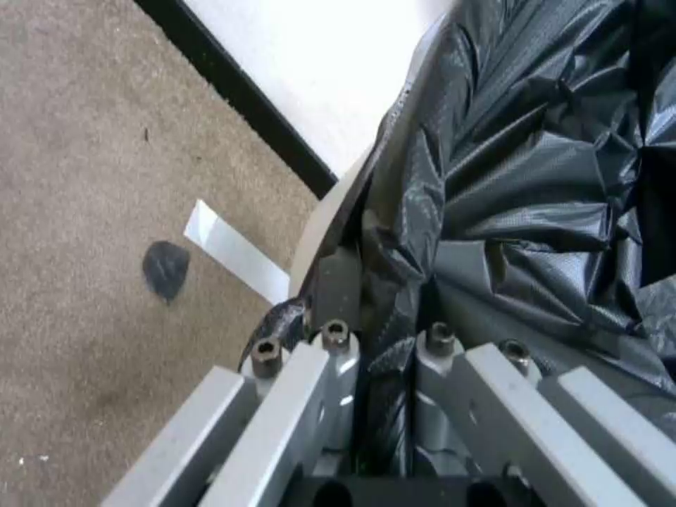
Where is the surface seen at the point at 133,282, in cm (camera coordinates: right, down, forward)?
(-23.4, 2.2, 39.4)

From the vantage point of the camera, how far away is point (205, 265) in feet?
1.517

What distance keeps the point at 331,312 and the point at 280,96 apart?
50.0 cm

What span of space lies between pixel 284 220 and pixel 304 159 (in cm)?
9.5

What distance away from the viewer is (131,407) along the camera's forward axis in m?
0.365

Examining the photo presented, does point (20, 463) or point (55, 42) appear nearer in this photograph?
point (20, 463)

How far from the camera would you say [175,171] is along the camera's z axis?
1.533ft

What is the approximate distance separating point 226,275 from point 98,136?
0.197m

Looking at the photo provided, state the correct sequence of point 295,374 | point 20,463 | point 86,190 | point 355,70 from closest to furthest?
point 295,374
point 20,463
point 86,190
point 355,70

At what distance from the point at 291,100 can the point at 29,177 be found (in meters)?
0.341

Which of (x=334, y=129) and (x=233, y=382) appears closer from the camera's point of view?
(x=233, y=382)

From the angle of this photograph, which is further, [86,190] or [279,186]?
[279,186]

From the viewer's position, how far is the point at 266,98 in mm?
560

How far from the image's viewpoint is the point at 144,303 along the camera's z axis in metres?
0.397

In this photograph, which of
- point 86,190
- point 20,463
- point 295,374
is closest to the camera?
point 295,374

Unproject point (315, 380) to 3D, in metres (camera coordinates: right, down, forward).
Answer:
(-0.005, 0.022, 0.082)

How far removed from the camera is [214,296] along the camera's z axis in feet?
1.509

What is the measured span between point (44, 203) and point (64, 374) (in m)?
0.135

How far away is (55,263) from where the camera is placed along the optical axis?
1.142 feet

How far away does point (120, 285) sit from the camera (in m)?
0.384

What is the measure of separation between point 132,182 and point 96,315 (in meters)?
0.130

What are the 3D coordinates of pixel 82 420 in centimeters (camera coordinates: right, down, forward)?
(-25.0, 12.0, 33.5)

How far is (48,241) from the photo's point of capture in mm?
349
